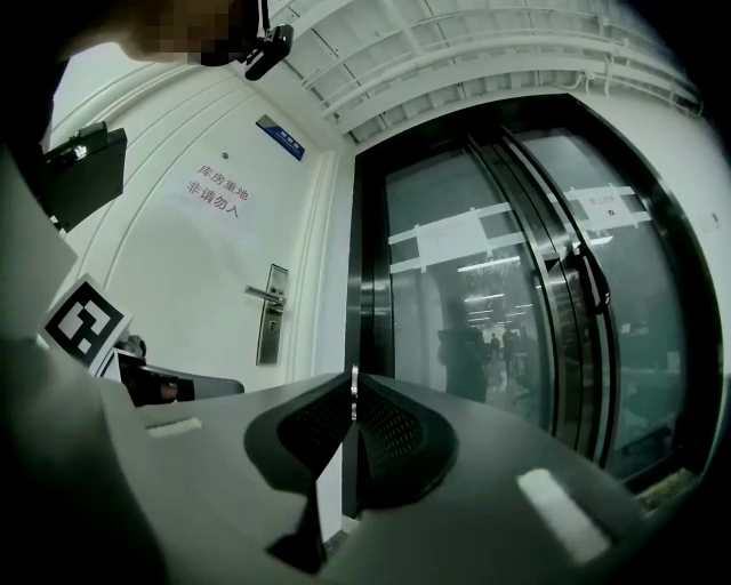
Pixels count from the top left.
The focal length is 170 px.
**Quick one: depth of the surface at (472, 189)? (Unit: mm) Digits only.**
748

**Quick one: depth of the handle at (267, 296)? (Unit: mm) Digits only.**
452

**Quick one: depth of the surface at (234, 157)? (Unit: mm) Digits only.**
431

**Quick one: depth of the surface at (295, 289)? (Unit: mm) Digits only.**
583

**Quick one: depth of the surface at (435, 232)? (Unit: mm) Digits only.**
803

